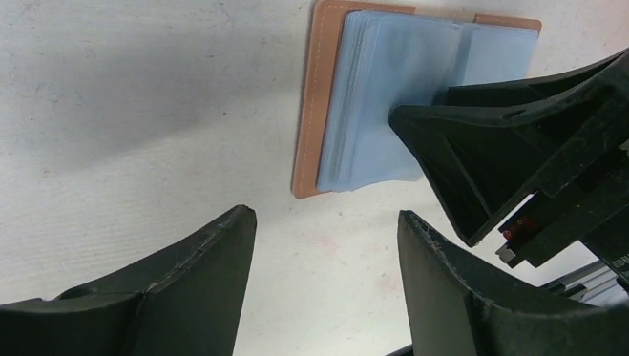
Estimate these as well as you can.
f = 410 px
Prompt: I want to know how far the point at (129,156) is from the camera. (in inches)
Response: 7.0 inches

Prompt: More than 3 inches between the camera and the point at (495,149)?
Response: Yes

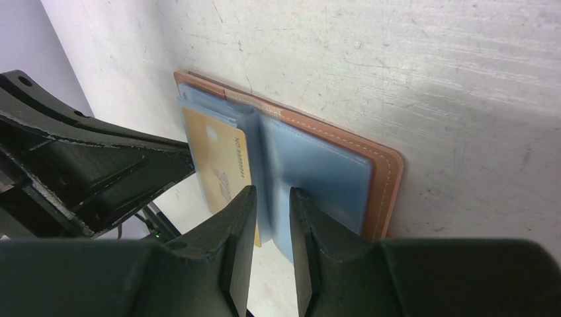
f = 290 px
Prompt: I want to know how far the point at (440,216) is from the camera. (in inches)
Response: 3.9 inches

Prompt: More than 10 inches between the camera and the point at (266,215)?
Response: No

